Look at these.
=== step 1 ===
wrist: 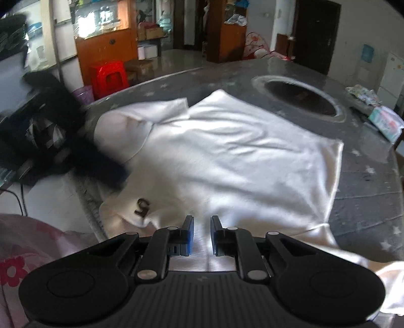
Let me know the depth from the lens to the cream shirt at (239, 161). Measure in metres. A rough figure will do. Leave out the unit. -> 0.24
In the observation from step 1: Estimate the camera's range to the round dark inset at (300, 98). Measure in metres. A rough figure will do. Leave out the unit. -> 0.45
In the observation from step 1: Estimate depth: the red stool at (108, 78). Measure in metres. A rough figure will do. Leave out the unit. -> 1.48
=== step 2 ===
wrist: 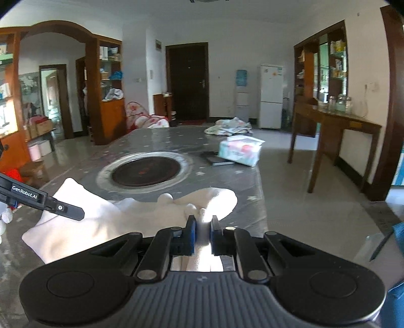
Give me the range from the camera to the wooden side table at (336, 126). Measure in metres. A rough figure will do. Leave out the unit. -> 1.28
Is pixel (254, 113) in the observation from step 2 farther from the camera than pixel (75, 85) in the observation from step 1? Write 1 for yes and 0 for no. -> 1
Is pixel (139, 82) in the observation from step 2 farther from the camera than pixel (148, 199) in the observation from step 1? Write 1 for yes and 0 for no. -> 1
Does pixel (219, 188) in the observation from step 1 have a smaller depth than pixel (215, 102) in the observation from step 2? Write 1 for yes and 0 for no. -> 1
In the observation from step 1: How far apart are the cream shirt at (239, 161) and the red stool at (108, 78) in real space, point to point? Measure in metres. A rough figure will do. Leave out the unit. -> 1.81
